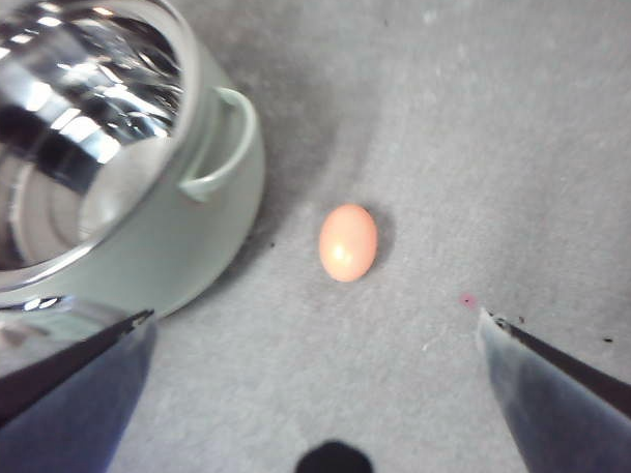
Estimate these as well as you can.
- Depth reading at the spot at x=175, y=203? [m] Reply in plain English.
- It's roughly 0.283 meters from the lens.
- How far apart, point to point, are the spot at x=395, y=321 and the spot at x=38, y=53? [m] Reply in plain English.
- Approximately 0.323 meters.
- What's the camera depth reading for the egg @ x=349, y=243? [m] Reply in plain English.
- The depth is 0.328 meters.
